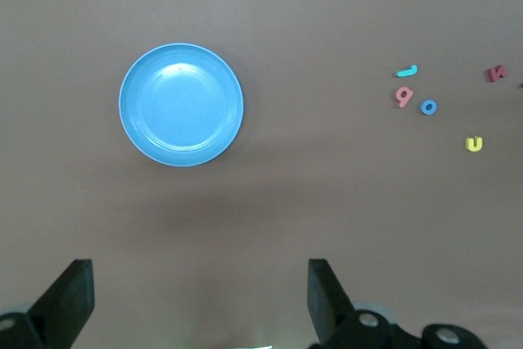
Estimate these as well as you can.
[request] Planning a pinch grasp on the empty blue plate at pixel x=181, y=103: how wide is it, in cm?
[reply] I'd say 19.8 centimetres.
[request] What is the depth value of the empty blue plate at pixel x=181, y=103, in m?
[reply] About 0.595 metres from the camera.
